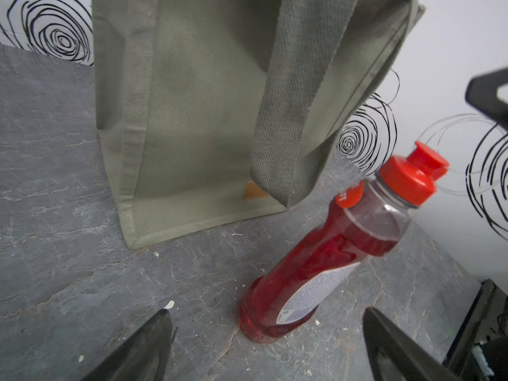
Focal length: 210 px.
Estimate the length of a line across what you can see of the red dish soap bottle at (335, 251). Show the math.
Actual span ≈ 20.1 cm
Edges: (251, 339), (433, 150)
Apparent span = √((433 − 251)² + (339 − 150)²) = 262 px
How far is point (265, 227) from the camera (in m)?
0.329
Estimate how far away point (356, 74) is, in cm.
23.9
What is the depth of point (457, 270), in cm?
48.3
